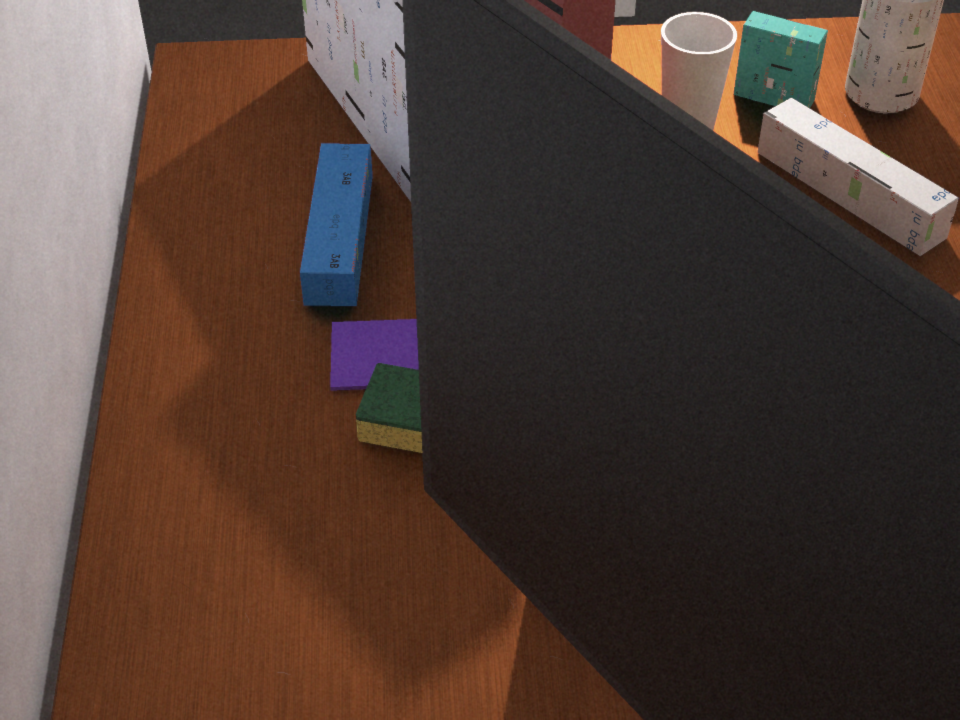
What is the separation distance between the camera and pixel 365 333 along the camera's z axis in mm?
1200

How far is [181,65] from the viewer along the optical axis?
1.47 meters

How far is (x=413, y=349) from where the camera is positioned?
3.896 ft

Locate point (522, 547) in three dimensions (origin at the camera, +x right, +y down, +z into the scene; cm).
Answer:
(2.4, 10.4, 83.0)

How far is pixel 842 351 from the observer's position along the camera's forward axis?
52.6 cm

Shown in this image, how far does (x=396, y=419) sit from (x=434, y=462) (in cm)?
22.2

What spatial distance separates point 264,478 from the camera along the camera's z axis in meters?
1.10

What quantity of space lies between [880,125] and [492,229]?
2.667ft

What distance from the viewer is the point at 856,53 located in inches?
54.82

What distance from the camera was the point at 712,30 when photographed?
4.401 feet

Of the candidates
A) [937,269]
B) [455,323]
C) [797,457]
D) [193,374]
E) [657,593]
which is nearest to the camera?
[797,457]

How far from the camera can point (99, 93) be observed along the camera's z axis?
1.27 m

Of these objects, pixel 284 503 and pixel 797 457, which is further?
pixel 284 503

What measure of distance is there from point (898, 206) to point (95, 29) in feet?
2.28

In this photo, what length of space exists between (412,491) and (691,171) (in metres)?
0.58

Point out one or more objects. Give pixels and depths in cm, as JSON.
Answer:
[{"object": "cup", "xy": [696, 70], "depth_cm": 130.6}]

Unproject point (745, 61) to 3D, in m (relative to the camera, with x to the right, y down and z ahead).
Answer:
(0.250, -0.281, 1.405)

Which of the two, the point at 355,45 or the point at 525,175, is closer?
the point at 525,175
